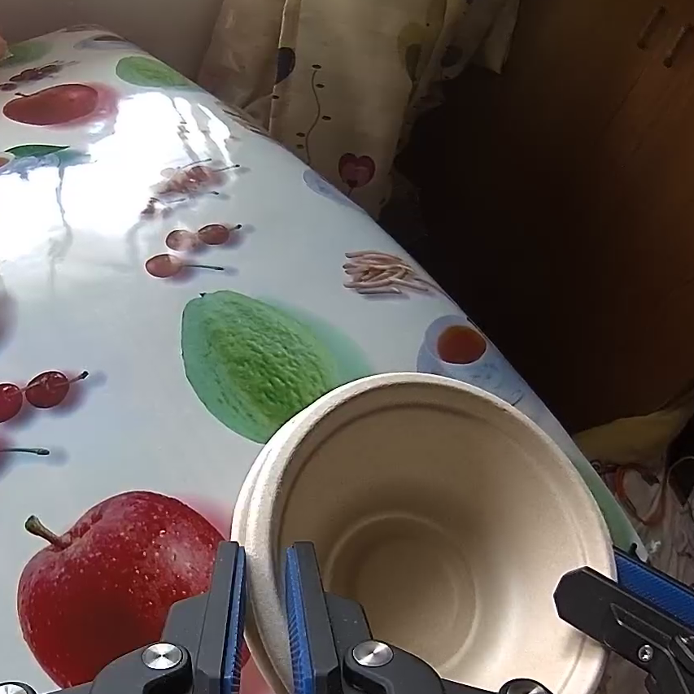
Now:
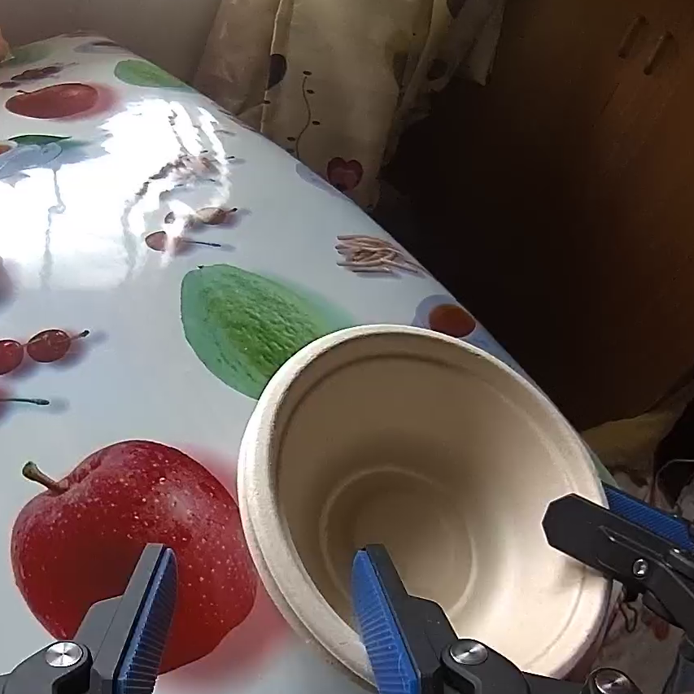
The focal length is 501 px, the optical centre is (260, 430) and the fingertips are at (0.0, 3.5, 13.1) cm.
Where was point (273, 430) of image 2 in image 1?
[282, 482]
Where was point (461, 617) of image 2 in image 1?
[456, 669]
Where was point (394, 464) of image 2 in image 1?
[403, 511]
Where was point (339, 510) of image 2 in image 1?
[344, 559]
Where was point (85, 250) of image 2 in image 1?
[84, 277]
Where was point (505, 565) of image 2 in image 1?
[507, 623]
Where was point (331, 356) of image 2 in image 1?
[349, 407]
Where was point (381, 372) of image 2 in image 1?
[398, 421]
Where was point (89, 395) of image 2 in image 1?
[89, 443]
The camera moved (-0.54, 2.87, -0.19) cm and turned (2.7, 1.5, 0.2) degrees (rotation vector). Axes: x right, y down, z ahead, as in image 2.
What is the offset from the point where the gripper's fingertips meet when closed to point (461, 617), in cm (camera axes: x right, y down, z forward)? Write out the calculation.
In image 1: (456, 669)
Lens distortion: too large to triangulate
Estimated depth ~ 16.2 cm
Right of the camera ~ 7.3 cm
Down from the camera ~ 6.7 cm
From the fingertips = (right, down, depth) - fingertips = (7.3, 6.7, 16.2) - (0.0, 3.5, 13.1) = (7.3, 3.2, 3.1) cm
Between the fingers? no
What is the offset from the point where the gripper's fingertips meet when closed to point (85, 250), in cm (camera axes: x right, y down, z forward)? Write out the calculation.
In image 1: (84, 277)
Lens distortion: too large to triangulate
Estimated depth ~ 23.9 cm
Right of the camera ~ -9.1 cm
Down from the camera ~ -9.5 cm
From the fingertips = (right, down, depth) - fingertips = (-9.1, -9.5, 23.9) - (0.0, 3.5, 13.1) = (-9.1, -13.0, 10.8) cm
Between the fingers? no
